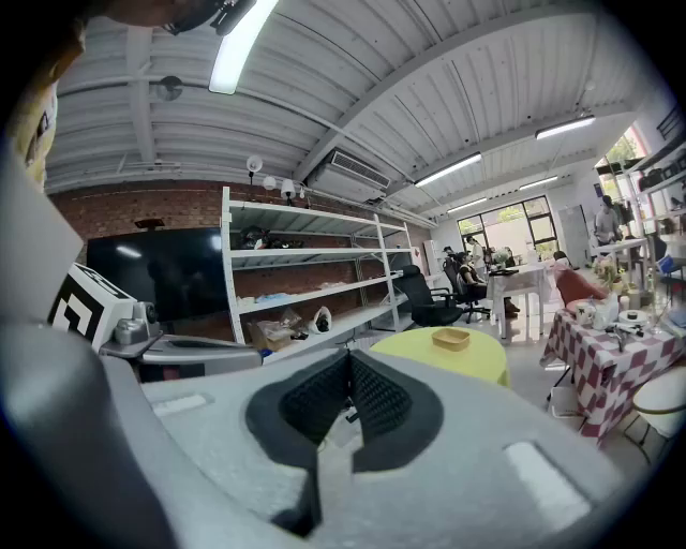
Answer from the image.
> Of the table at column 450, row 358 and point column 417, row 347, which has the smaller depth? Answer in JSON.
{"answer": "table at column 450, row 358"}
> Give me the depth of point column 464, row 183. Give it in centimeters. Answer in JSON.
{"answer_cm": 338.1}
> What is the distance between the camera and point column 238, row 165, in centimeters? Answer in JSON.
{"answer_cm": 179.7}
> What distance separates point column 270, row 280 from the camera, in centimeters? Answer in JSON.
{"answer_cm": 187.7}
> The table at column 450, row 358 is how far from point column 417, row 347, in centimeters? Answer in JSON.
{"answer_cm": 18.5}
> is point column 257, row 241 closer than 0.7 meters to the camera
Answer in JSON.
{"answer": false}
